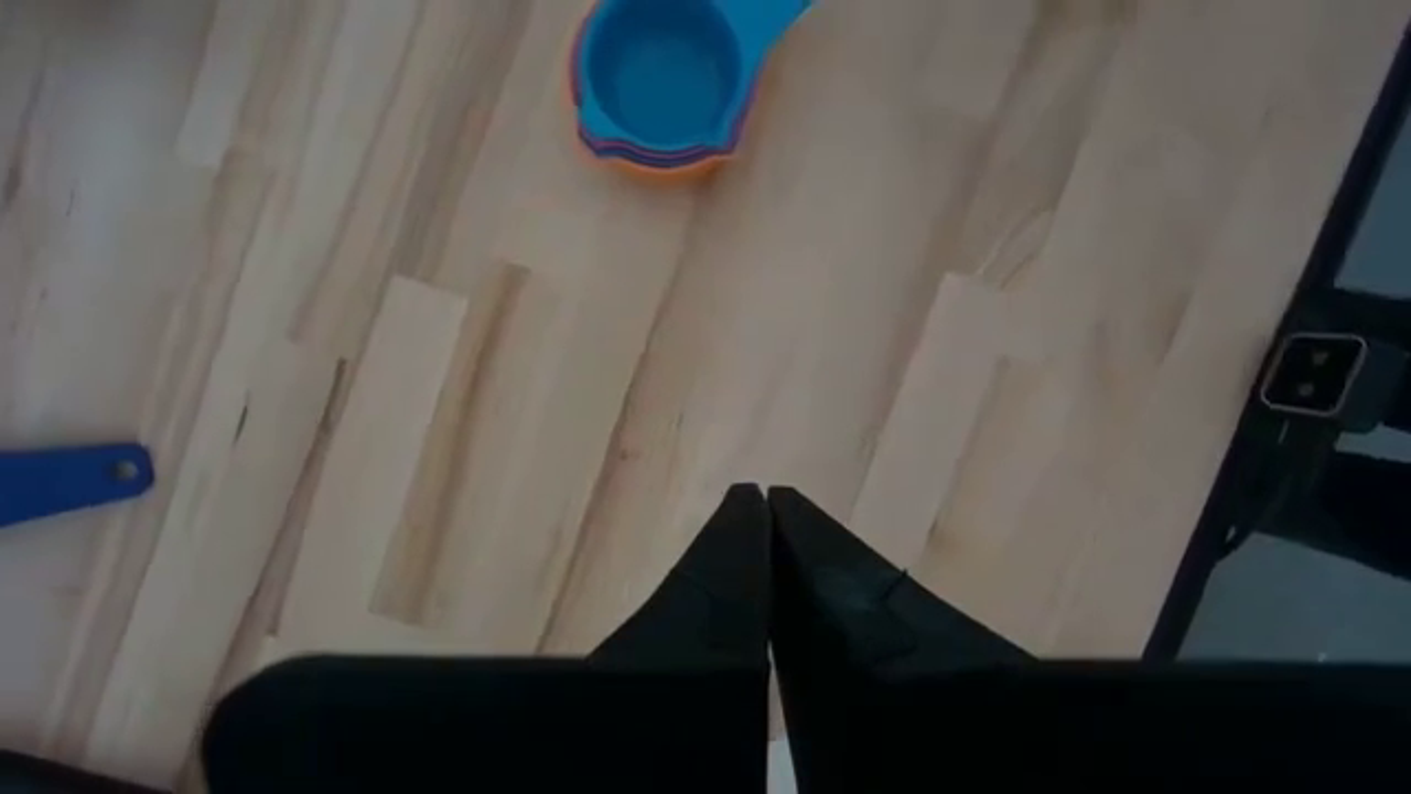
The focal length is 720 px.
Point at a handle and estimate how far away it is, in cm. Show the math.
Pixel: (56, 481)
Edges: (72, 448), (78, 507)
Span in the image = sqrt((78 - 72)^2 + (507 - 448)^2) = 59 px
Real span ≈ 3.0 cm
Depth = focal length * real span / span in the image = 720 * 3.0 / 59 = 36.6 cm
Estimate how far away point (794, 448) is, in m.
0.391
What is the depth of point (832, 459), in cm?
39.4
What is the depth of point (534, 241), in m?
0.371
